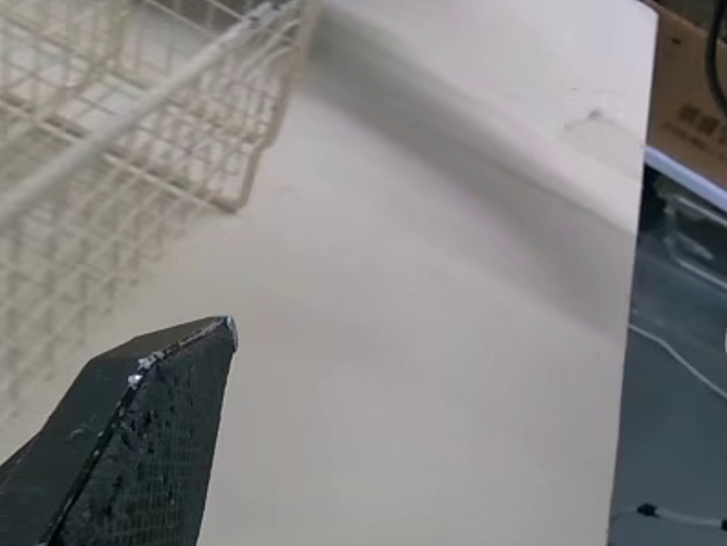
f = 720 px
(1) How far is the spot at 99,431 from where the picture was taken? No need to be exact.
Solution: 7 centimeters
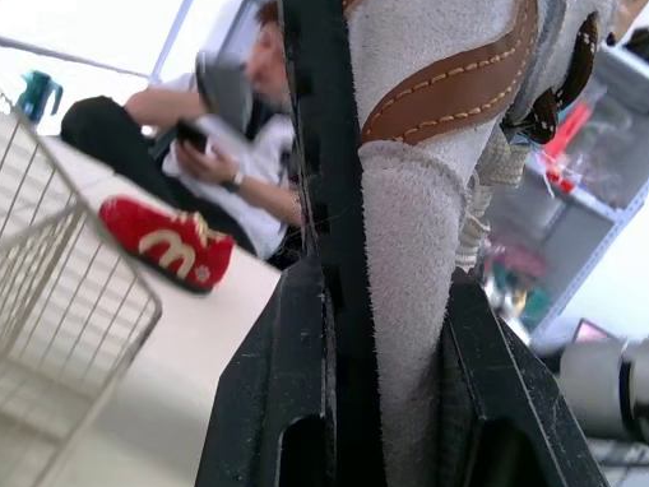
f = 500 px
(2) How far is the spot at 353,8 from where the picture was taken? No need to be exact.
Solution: 9 centimeters
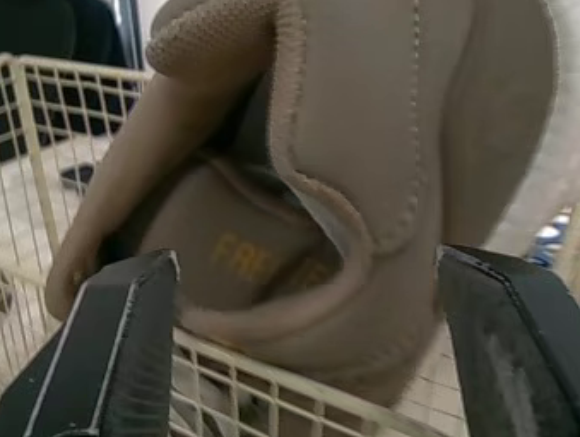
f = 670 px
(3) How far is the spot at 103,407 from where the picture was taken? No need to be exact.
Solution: 6 centimeters
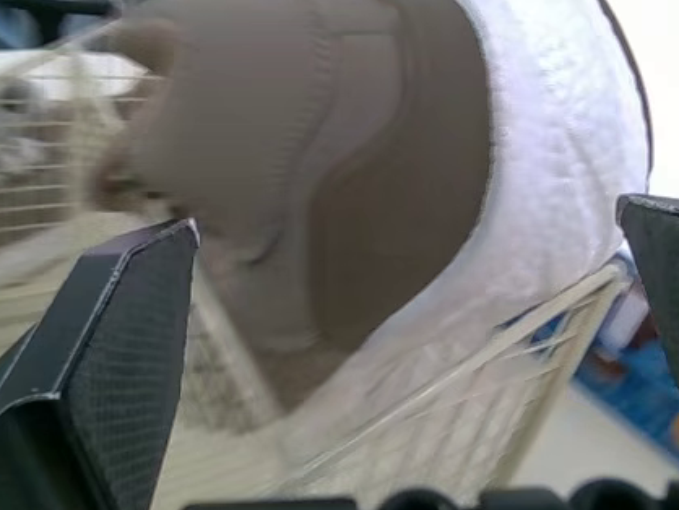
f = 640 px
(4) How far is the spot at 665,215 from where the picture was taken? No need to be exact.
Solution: 9 centimeters
